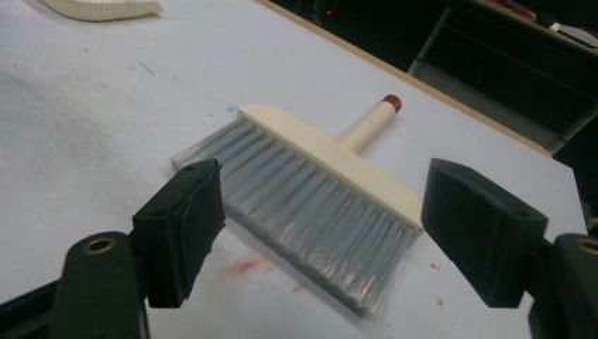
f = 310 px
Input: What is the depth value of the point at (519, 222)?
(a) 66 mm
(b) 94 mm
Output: a
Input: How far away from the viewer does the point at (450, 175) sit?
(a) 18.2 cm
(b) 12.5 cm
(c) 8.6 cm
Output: c
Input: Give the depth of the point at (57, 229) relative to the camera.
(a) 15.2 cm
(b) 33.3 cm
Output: a
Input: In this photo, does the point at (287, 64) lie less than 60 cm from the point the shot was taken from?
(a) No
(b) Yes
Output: b
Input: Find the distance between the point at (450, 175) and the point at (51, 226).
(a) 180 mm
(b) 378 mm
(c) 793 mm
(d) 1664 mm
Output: a
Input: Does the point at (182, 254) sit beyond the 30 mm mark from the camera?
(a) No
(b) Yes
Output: b
